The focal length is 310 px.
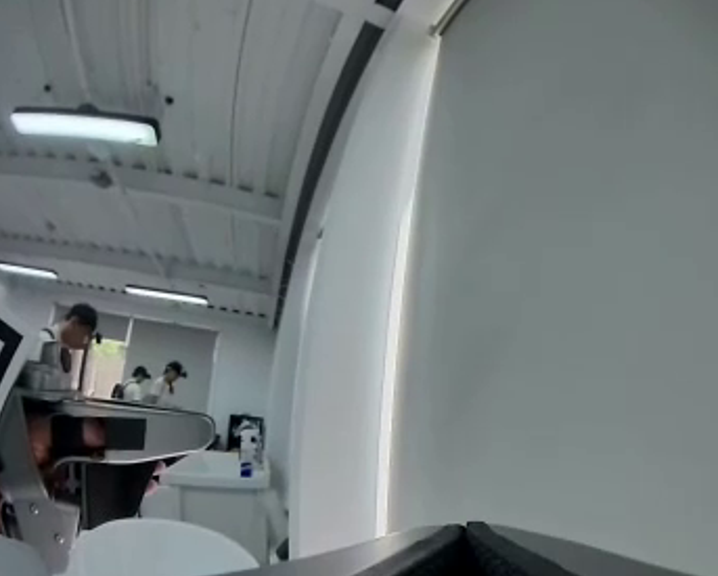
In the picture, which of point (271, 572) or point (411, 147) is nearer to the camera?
point (271, 572)

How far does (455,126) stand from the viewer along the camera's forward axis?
726 mm

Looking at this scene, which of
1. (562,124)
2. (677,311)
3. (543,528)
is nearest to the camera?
(677,311)

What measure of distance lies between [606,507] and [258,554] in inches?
73.15

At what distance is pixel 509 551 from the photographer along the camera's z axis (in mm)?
62

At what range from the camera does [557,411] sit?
0.799ft

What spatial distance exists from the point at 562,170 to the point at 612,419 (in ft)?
0.985

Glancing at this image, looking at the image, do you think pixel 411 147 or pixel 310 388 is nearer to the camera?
pixel 310 388

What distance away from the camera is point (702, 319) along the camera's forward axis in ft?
0.456

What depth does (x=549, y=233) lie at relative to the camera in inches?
12.90

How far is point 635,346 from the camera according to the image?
187mm

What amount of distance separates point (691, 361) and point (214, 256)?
4.860m

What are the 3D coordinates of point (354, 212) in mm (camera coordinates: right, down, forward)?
(-14, -189, 832)

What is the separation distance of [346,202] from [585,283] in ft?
2.180

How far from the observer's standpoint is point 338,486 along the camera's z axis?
22.82 inches

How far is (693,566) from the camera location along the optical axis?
0.075 m

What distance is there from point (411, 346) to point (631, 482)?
48.6 cm

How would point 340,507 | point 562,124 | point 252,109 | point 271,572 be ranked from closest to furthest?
point 271,572 → point 562,124 → point 340,507 → point 252,109

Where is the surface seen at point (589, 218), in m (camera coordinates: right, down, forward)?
(0.228, -0.084, 0.275)

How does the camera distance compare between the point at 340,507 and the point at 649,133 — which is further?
the point at 340,507

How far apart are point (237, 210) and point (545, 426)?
339.2 centimetres

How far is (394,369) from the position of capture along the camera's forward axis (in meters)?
0.684

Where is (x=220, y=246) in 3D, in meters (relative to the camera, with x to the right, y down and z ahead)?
(-1.743, -0.557, 4.204)
